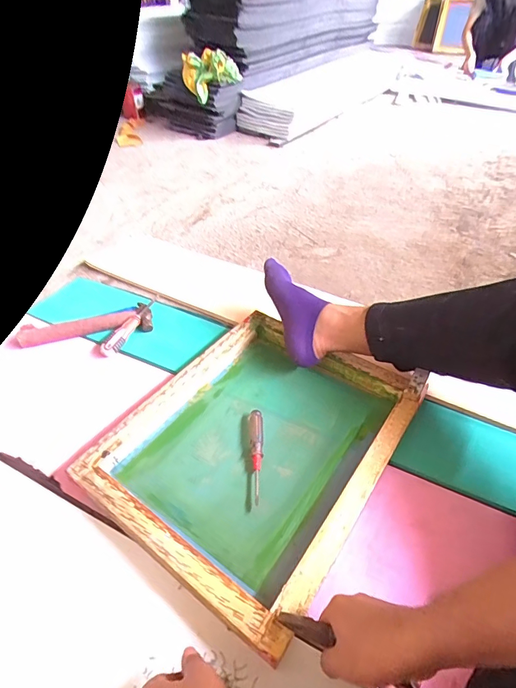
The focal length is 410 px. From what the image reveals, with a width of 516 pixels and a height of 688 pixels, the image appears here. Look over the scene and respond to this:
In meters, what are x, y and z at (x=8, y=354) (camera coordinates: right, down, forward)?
(-0.473, 0.020, 0.774)

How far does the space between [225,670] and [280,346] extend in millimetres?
511

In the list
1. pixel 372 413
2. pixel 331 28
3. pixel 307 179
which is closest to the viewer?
pixel 372 413

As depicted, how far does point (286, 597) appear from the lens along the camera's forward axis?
18.77 inches

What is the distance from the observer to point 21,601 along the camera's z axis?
0.509 metres

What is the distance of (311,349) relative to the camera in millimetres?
722

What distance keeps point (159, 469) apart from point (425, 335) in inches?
17.66

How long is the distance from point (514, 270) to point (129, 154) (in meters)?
1.327

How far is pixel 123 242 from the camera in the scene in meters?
1.103

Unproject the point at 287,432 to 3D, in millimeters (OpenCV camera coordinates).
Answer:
(49, 148, 679)

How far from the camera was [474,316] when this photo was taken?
54.9 centimetres

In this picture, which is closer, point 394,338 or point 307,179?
point 394,338

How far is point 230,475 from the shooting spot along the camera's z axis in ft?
2.037

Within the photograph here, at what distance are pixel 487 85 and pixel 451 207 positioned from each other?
1338 mm

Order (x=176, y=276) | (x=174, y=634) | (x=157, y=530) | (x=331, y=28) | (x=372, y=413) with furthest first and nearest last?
1. (x=331, y=28)
2. (x=176, y=276)
3. (x=372, y=413)
4. (x=157, y=530)
5. (x=174, y=634)

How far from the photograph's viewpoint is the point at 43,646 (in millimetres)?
474

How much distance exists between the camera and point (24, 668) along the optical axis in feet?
1.501

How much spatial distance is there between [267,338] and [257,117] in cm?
121.5

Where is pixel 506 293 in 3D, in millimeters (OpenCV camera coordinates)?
(327, -66, 537)

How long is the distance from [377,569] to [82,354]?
2.047 ft

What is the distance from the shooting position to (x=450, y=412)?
70.0cm

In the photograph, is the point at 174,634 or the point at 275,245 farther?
the point at 275,245

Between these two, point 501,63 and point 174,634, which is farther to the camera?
point 501,63
